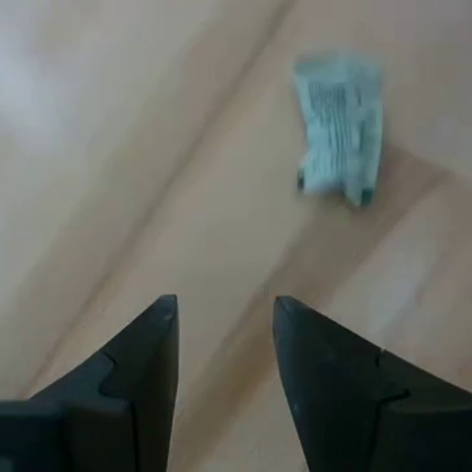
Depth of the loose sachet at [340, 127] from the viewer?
~0.158 meters

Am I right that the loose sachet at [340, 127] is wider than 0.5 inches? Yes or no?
yes

